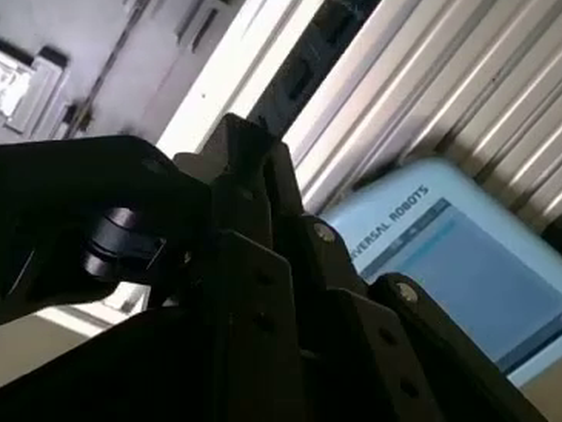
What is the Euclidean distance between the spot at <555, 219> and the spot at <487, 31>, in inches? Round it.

6 inches

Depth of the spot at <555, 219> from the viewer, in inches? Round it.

18 inches

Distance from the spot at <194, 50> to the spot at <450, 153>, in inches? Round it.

7 inches

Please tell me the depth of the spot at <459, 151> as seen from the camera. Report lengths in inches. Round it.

17 inches

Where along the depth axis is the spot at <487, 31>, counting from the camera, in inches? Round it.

15 inches

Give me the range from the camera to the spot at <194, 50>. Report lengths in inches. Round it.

14 inches

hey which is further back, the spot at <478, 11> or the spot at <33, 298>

the spot at <478, 11>

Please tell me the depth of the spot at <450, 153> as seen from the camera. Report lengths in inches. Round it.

17 inches

